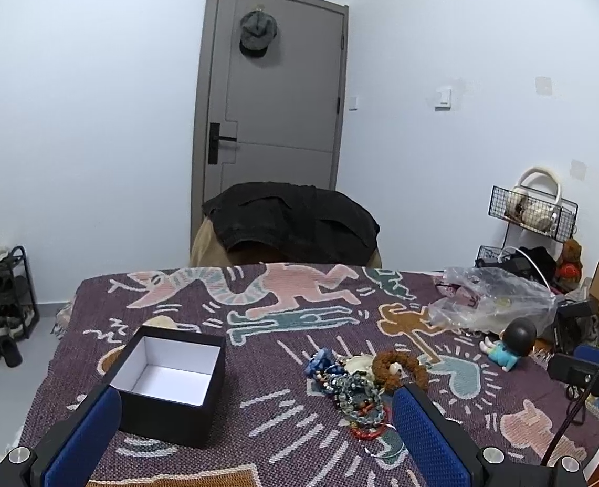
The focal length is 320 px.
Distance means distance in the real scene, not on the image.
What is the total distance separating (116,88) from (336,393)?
1767 mm

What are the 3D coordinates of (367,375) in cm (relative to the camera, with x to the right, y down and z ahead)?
(9.1, 16.5, 38.2)

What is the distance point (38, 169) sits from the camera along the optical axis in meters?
1.306

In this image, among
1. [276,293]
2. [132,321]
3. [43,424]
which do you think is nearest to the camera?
[43,424]

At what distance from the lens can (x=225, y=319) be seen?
49.2 cm

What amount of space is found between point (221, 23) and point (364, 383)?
6.190 feet

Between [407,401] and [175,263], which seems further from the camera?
[175,263]

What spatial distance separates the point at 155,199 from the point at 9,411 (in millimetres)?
1333

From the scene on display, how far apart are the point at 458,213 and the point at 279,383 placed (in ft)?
3.577

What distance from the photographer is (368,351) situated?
45.7 cm

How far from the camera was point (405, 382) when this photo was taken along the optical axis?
1.295ft

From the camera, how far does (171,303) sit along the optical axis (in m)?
0.514

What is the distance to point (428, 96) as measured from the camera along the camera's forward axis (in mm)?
1276

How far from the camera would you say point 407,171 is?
1457mm

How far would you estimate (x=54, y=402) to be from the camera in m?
0.238

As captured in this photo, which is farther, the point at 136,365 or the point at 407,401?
the point at 136,365

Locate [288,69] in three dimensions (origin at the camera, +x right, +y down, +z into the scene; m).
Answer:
(-0.032, -1.043, 1.731)

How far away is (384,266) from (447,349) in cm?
115.6

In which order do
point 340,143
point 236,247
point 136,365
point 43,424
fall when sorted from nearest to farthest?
point 43,424 < point 136,365 < point 236,247 < point 340,143

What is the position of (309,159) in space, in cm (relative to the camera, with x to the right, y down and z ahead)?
(7.0, -51.9, 195.7)

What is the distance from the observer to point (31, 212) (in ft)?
4.401

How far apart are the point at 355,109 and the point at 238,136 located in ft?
2.337

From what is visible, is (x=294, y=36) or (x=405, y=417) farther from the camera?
(x=294, y=36)
